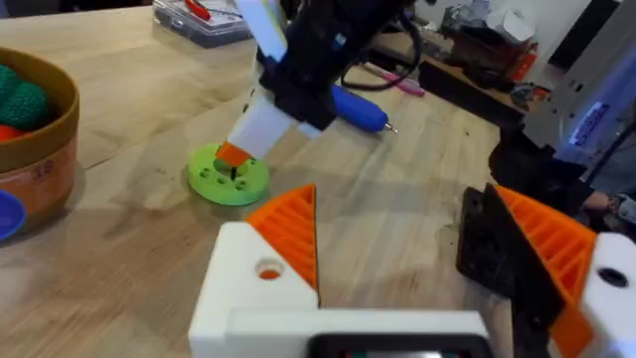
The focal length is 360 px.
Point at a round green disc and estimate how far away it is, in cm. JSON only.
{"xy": [239, 192], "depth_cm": 37.5}
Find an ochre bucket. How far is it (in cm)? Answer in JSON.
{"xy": [38, 154], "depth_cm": 23.9}
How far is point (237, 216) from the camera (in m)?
0.372
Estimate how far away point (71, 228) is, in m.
0.299
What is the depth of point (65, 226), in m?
0.298
